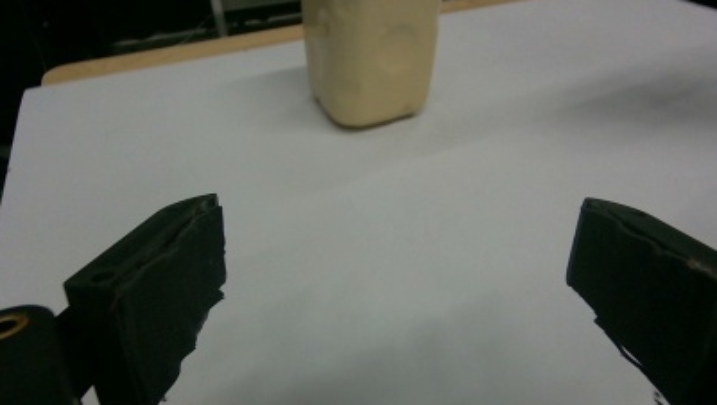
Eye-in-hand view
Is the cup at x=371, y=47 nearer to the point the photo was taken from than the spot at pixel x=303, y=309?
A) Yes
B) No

B) No

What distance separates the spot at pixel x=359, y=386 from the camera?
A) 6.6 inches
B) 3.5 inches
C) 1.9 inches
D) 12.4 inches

A) 6.6 inches

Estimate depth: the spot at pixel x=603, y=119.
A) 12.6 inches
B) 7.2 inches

A) 12.6 inches

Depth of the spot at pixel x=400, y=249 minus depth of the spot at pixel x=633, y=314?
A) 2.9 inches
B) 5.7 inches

B) 5.7 inches

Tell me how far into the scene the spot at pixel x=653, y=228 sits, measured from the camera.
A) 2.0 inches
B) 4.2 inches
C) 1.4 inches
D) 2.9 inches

D) 2.9 inches

